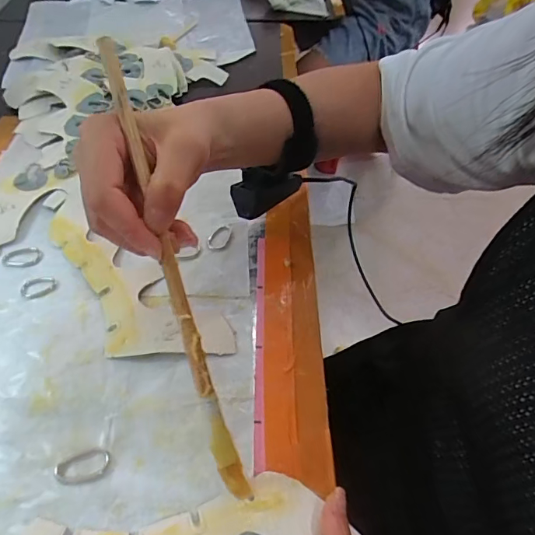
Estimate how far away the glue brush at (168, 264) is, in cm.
25.8
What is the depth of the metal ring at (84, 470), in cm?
28.8
